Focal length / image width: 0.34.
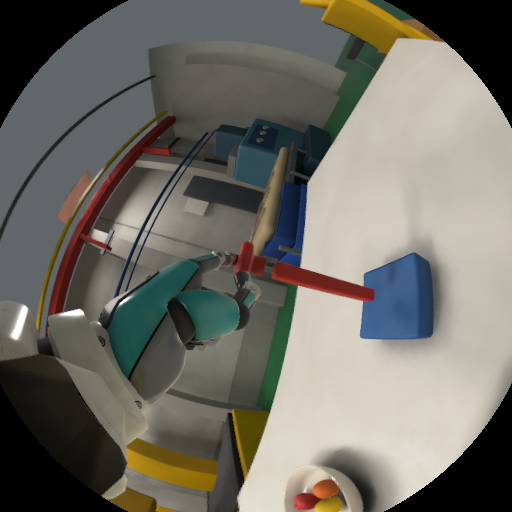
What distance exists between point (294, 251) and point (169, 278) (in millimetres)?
1251

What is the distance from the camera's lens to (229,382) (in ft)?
8.34

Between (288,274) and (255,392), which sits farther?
(255,392)

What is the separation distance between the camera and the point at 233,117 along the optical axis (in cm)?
316.9

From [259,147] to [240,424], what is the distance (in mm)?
3729

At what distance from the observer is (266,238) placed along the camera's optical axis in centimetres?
176.5

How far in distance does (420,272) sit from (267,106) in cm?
423.8

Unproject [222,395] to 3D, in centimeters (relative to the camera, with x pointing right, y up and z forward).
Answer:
(-62.0, -258.2, 241.7)

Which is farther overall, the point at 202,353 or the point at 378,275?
the point at 202,353

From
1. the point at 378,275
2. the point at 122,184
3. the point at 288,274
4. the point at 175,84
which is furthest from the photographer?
the point at 122,184

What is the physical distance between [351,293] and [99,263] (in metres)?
4.39

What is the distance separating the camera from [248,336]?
2.89 meters

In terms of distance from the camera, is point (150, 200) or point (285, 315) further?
point (150, 200)

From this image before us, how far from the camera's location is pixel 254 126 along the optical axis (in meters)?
2.38

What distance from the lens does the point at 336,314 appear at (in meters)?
0.34

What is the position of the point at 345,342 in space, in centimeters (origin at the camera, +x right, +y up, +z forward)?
(17.3, -16.7, 27.3)

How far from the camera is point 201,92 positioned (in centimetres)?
253.2

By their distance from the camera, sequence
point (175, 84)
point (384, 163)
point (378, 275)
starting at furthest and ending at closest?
point (175, 84) → point (384, 163) → point (378, 275)

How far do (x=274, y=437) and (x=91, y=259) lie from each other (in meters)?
4.52

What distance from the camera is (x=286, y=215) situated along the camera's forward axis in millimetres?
1437

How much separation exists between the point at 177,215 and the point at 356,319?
3.84 meters

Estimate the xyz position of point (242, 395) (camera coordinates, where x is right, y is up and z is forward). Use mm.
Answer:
(-250, -2587, 2458)

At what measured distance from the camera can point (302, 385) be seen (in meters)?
0.34
